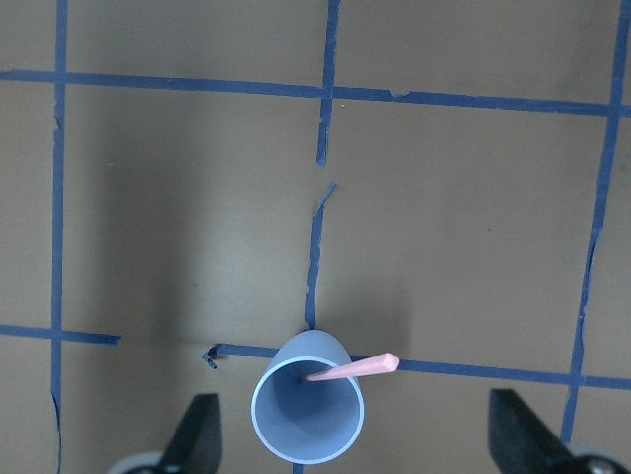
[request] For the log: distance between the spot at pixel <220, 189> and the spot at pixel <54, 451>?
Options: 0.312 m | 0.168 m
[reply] 0.312 m
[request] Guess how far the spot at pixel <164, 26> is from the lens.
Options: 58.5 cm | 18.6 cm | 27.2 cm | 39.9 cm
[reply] 39.9 cm
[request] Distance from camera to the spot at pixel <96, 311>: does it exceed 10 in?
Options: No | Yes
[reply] Yes
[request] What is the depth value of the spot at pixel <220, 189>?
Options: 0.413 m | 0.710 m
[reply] 0.413 m
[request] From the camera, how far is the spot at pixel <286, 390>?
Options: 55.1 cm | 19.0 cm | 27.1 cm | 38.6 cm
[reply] 38.6 cm
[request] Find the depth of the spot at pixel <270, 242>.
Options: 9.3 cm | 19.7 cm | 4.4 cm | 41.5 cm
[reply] 41.5 cm
